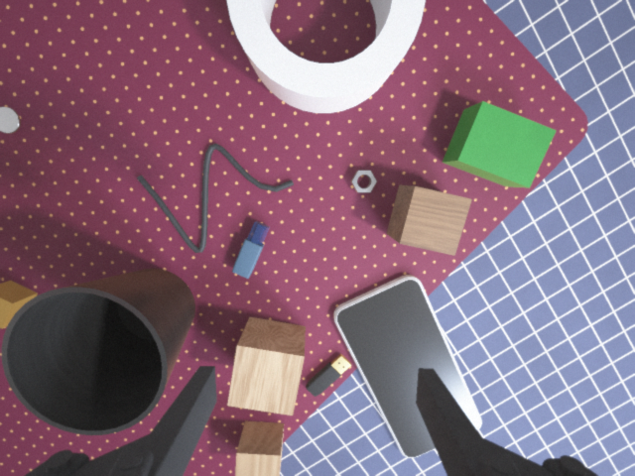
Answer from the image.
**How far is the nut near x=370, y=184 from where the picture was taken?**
Approximately 24.5 cm.

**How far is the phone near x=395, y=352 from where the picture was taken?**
Approximately 27.0 cm.

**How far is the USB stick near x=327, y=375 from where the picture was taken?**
Approximately 27.4 cm.

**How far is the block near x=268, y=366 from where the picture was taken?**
Approximately 22.8 cm.

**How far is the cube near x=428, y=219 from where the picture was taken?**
Approximately 21.9 cm.

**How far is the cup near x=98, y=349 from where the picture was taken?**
Approximately 23.7 cm.

